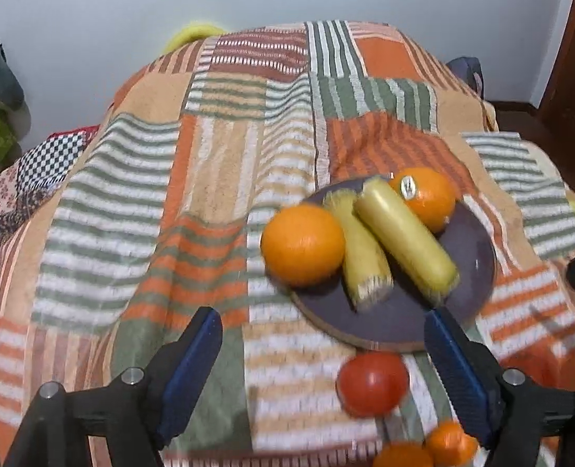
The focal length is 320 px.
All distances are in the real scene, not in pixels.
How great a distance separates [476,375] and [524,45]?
216.5 centimetres

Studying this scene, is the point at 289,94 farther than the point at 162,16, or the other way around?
the point at 162,16

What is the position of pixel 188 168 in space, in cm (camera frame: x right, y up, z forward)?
(-12.1, 7.7, 37.2)

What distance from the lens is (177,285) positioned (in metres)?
0.258

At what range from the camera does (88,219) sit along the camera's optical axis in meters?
0.288

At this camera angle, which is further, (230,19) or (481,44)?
(481,44)

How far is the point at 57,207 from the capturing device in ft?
0.901

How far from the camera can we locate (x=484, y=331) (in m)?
0.212

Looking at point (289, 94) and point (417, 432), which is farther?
point (289, 94)

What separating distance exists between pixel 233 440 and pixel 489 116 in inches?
25.38

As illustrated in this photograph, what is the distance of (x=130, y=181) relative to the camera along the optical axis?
34.1 centimetres

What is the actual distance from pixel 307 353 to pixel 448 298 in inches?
4.84

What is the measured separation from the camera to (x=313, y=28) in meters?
0.586

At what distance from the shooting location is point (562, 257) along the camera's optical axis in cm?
25.5

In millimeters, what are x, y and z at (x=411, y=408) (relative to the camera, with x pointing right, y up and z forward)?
(81, -120, 184)

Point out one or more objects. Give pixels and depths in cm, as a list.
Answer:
- red tomato (372,390): 17.0 cm
- dark plate (473,287): 23.1 cm
- striped blanket (125,224): 30.8 cm

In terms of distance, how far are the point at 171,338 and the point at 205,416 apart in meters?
0.069

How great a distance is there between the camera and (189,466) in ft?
0.537
